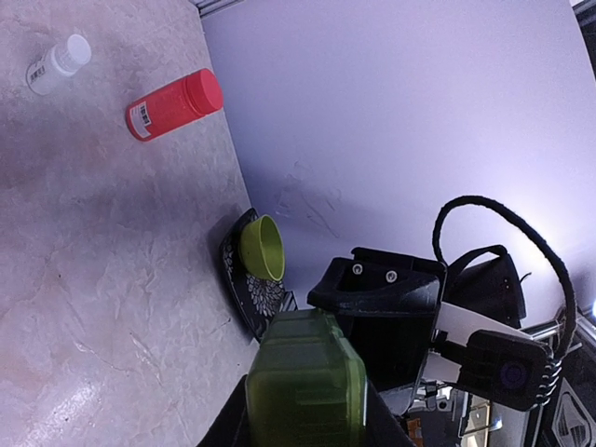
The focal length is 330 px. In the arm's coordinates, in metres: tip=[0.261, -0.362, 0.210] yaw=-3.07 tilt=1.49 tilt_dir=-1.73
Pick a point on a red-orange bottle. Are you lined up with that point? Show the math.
Red-orange bottle: at (193, 97)
Spot straight below the gripper: (9, 384)
Offset right in the image ≈ -0.038 m, ignoring height (the point only appears right of the landing spot because of the viewpoint)
Offset up in the image ≈ 0.287 m
Image right, in the arm's axes = (cos(yaw), sin(yaw)) = (cos(-3.07), sin(-3.07)) = (-0.997, -0.072)
Image up, in the arm's axes = (-sin(yaw), cos(yaw)) = (0.072, -0.997)
Move = offset right * image right + offset up * image up = -0.038 * (-0.997, -0.072) + 0.287 * (0.072, -0.997) = (0.059, -0.283) m
Goal = tip + move = (0.261, -0.362) + (0.059, -0.283) = (0.320, -0.645) m
Length of the move = sqrt(0.059^2 + (-0.283)^2) = 0.289 m
Lined up (within 0.02 m)? 0.289 >= 0.02, so no
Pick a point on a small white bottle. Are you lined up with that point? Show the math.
Small white bottle: at (67, 56)
Spot straight below the gripper: (9, 384)
Offset right in the image ≈ -0.136 m, ignoring height (the point only appears right of the landing spot because of the viewpoint)
Offset up in the image ≈ 0.189 m
Image right, in the arm's axes = (cos(yaw), sin(yaw)) = (cos(-3.07), sin(-3.07)) = (-0.997, -0.072)
Image up, in the arm's axes = (-sin(yaw), cos(yaw)) = (0.072, -0.997)
Move = offset right * image right + offset up * image up = -0.136 * (-0.997, -0.072) + 0.189 * (0.072, -0.997) = (0.149, -0.179) m
Goal = tip + move = (0.261, -0.362) + (0.149, -0.179) = (0.410, -0.541) m
Length of the move = sqrt(0.149^2 + (-0.179)^2) = 0.233 m
Lined up (within 0.02 m)? 0.233 >= 0.02, so no
